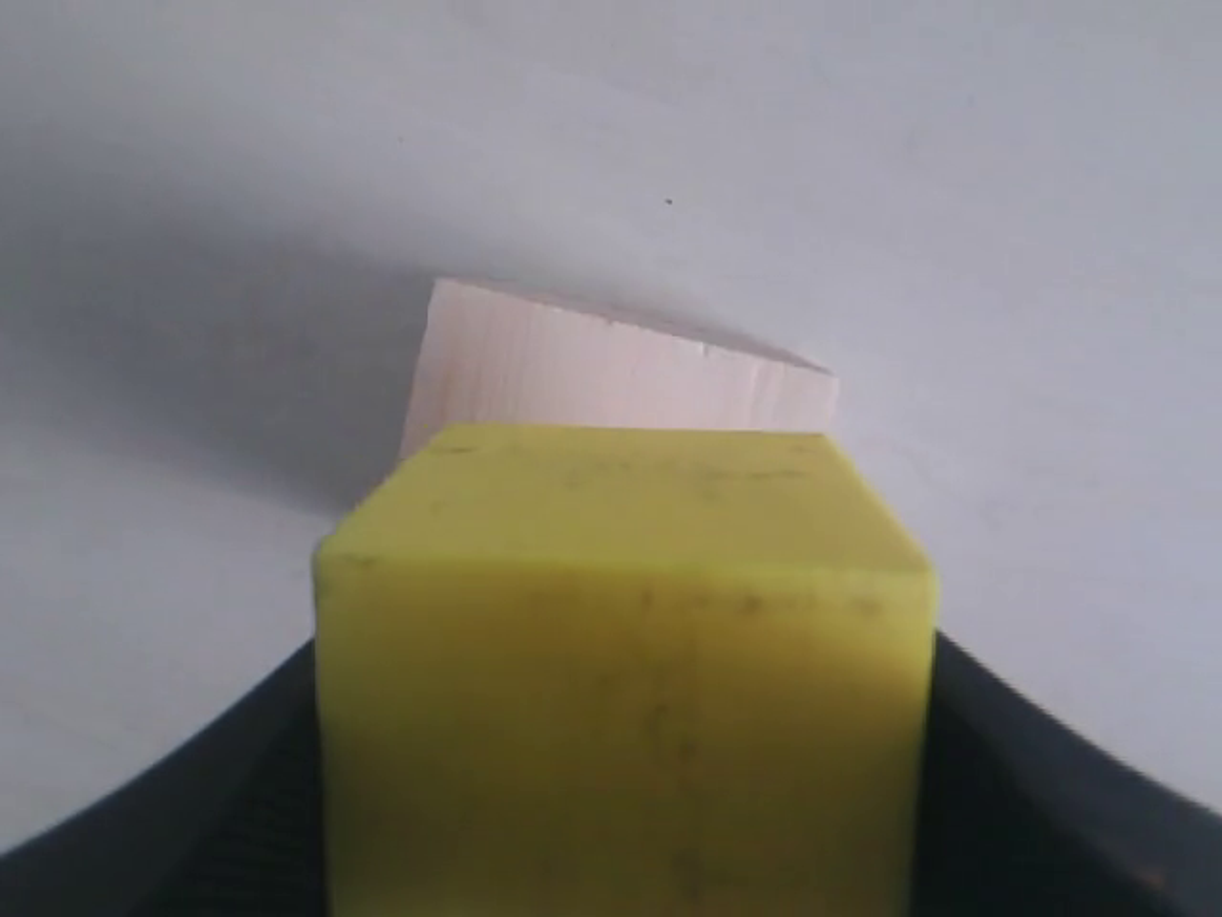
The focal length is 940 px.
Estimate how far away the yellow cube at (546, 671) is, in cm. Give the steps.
Actual span ≈ 5.6 cm
Edge pixels: (317, 671), (928, 671)
Span in pixels = 928 - 317 = 611 px
Depth = focal length * actual span / span in pixels = 940 * 5.6 / 611 = 8.6 cm
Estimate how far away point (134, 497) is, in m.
0.286
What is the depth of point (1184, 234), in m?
0.246
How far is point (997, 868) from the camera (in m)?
0.077
